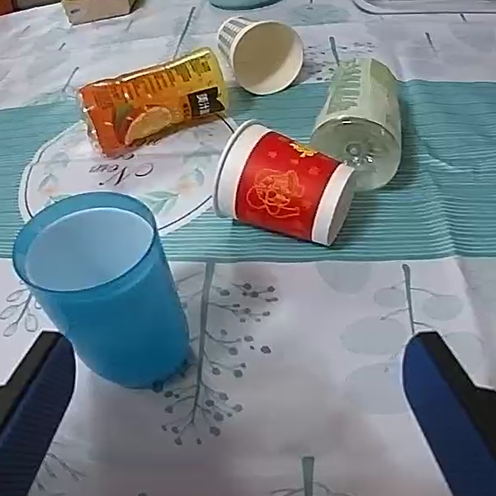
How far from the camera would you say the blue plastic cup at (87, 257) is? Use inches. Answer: Somewhere near 8.7 inches.
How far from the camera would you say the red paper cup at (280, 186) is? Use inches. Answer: Somewhere near 11.9 inches.
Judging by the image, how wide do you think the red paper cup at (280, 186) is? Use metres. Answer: The red paper cup at (280, 186): about 0.056 metres.
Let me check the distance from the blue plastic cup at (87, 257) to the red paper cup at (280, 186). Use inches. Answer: 5.1 inches or so.
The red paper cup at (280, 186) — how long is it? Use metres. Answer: Somewhere around 0.084 metres.
